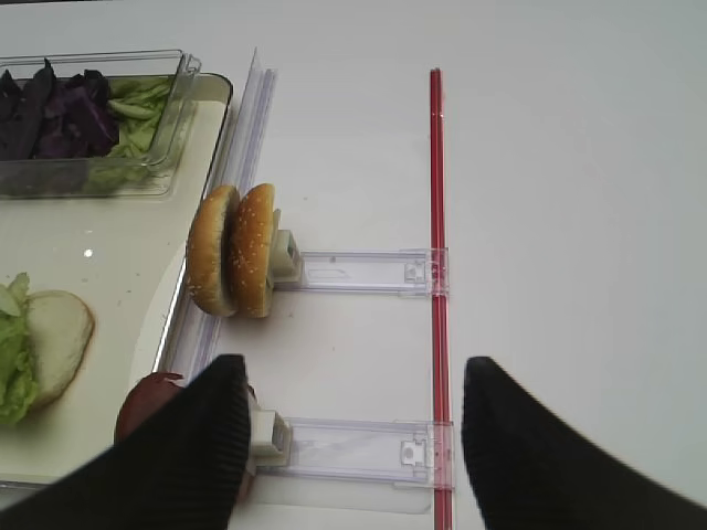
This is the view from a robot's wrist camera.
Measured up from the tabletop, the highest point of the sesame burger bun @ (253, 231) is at 0.082 meters.
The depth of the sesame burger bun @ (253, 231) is 0.336 meters.
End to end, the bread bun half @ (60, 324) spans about 0.076 meters.
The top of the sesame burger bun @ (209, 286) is 0.091 meters above the tabletop.
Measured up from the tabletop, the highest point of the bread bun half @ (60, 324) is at 0.016 meters.
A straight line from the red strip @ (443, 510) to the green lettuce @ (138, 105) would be 0.412 meters long.
